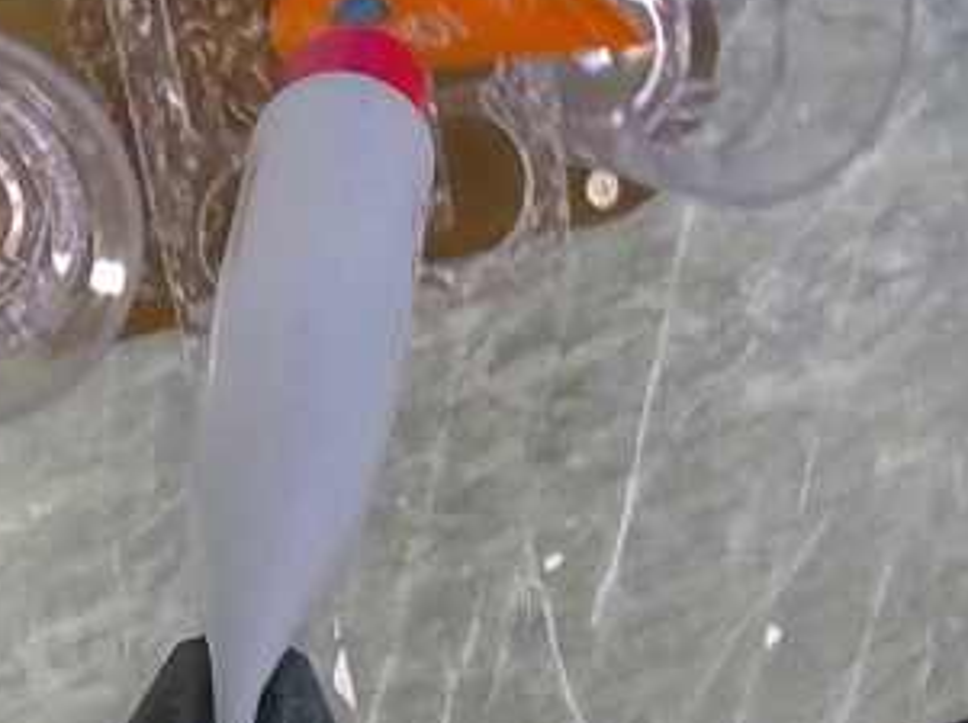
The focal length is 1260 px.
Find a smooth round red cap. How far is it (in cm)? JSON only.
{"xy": [342, 49], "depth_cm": 20.8}
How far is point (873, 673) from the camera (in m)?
0.520
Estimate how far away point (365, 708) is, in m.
0.456
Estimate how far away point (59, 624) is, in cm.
41.4
